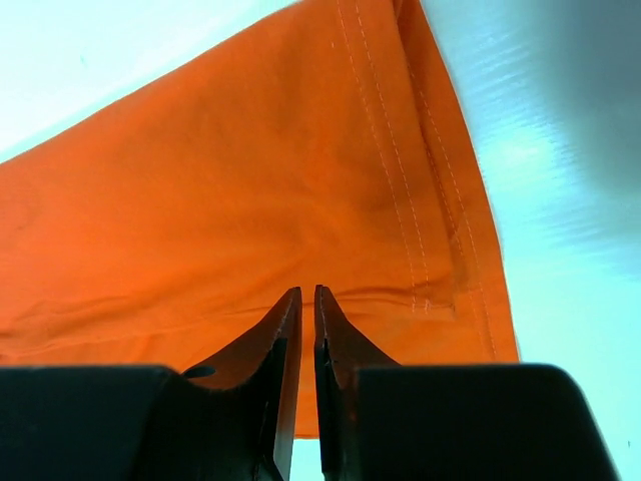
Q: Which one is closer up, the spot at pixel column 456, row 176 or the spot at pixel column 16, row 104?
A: the spot at pixel column 456, row 176
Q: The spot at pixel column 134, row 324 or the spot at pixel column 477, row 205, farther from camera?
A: the spot at pixel column 134, row 324
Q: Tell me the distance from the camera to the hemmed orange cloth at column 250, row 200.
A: 19.1 cm
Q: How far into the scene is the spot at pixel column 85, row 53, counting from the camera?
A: 17.8 cm
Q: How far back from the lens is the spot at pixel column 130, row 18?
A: 16.4 cm
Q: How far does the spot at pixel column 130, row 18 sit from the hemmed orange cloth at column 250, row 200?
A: 9.1 cm
